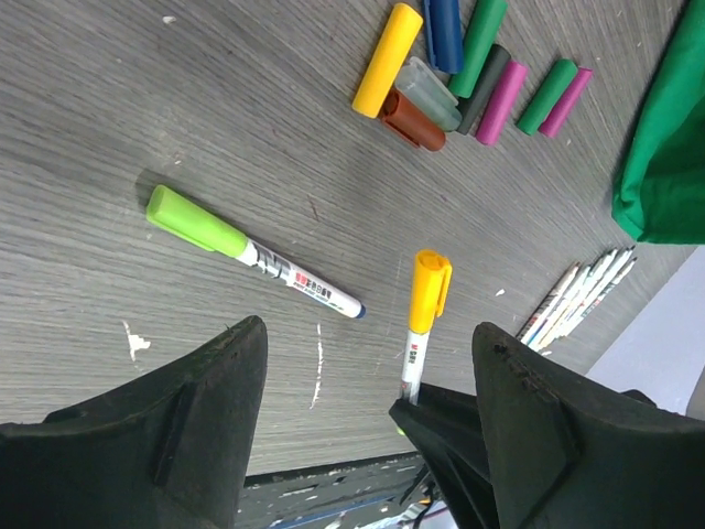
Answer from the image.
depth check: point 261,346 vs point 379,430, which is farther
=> point 379,430
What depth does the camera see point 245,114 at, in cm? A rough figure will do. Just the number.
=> 17
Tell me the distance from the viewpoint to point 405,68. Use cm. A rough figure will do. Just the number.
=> 19
